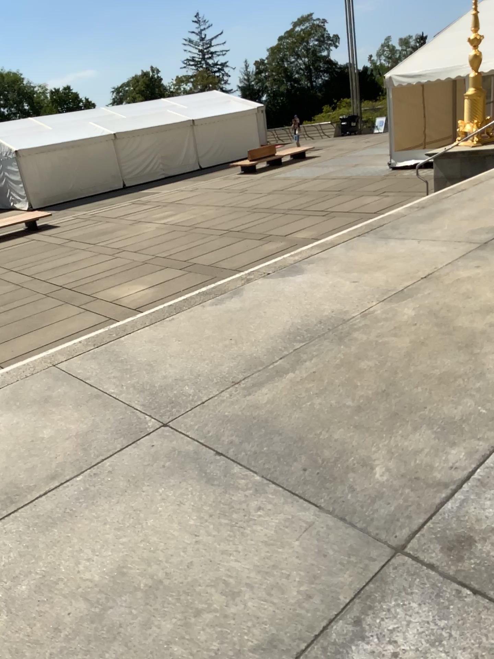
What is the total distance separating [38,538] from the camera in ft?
6.97

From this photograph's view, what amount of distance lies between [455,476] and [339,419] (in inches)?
24.1

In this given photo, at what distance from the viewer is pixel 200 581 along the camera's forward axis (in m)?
1.79

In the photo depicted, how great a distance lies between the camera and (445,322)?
3.32 m

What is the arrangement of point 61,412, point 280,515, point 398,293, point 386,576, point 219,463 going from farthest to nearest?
1. point 398,293
2. point 61,412
3. point 219,463
4. point 280,515
5. point 386,576

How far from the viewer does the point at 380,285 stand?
412 cm

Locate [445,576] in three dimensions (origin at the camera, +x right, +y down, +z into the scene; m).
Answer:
(0.61, 0.78, 1.66)

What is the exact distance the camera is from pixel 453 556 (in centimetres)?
173

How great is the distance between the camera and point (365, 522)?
1.92 metres

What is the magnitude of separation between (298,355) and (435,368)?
2.54ft

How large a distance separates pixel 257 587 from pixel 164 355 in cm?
189

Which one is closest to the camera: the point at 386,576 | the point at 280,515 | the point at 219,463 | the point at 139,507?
the point at 386,576

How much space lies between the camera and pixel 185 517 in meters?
2.10

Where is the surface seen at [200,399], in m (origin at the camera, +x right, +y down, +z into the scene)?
(-0.24, 0.41, 2.90)

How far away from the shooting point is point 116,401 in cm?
308

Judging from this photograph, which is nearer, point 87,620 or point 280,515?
point 87,620

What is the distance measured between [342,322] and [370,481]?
1.56 metres

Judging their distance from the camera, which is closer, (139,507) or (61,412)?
(139,507)

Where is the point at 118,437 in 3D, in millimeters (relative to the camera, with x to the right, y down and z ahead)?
(-629, 569, 2664)

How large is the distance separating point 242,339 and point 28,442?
4.67 feet

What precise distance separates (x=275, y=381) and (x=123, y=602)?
4.71 ft

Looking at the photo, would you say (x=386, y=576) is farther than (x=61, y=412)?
No

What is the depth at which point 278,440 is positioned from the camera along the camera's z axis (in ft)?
8.11
